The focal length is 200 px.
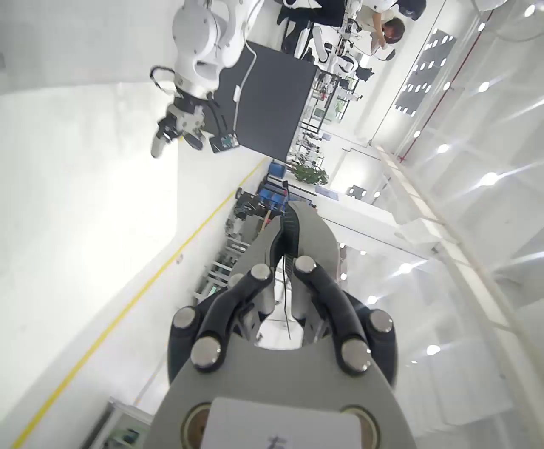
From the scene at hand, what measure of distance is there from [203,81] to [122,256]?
552 millimetres

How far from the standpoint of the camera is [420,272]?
14.320ft

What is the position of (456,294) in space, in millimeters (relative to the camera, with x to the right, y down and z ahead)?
(3061, 1349, 3382)

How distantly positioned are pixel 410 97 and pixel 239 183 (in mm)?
6029

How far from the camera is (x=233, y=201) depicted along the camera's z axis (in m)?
4.213

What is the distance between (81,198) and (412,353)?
5037 millimetres

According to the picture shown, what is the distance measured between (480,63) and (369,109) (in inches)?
112.49

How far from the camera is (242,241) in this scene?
15.411ft

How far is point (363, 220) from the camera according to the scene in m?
5.845

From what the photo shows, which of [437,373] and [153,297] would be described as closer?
[153,297]

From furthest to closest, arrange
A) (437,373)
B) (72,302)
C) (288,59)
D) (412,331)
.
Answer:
(412,331)
(437,373)
(288,59)
(72,302)

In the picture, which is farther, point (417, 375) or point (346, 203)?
point (346, 203)

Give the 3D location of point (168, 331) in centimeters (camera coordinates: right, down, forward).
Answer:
(-182.3, 189.4, 322.9)

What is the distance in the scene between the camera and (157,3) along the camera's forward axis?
3.475 feet

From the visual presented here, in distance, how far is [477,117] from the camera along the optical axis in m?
4.502

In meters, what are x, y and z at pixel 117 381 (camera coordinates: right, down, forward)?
(-1.891, 1.929, 2.142)

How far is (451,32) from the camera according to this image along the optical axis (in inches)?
194.04

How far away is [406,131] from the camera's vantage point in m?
6.621

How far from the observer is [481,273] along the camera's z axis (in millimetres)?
3526

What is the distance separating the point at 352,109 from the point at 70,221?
25.041 ft

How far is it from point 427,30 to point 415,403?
852.9cm

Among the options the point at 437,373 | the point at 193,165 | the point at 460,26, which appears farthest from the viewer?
the point at 460,26
